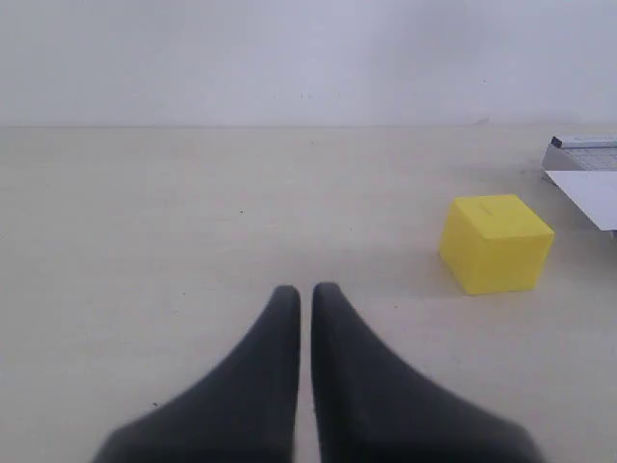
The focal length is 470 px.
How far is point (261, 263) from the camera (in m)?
0.41
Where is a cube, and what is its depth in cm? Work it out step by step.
Position in the image: (494, 242)
Endpoints: (440, 244), (551, 244)
Apparent span = 551 − 440 = 111 px
Real span ≈ 8.9 cm
Depth = focal length × real span ÷ apparent span = 470 × 8.9 ÷ 111 = 37.7 cm
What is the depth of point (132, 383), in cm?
30.9
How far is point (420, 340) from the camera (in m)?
0.35
